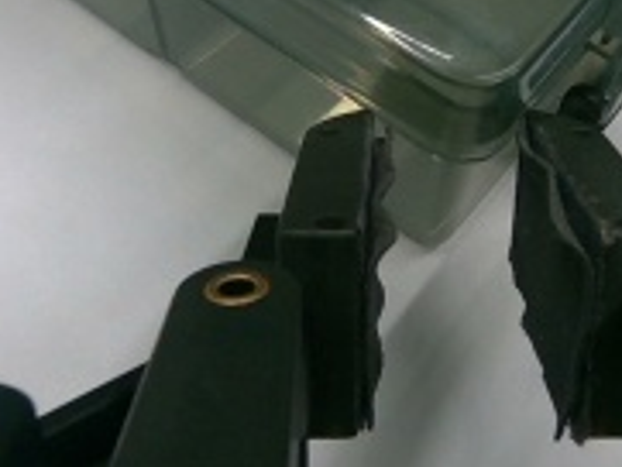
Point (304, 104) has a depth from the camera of 4.6 inches.
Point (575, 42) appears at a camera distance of 4.0 inches.
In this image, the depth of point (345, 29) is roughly 3.9 inches.
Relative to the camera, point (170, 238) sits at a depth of 5.2 inches.
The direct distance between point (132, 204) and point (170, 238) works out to 0.4 inches.
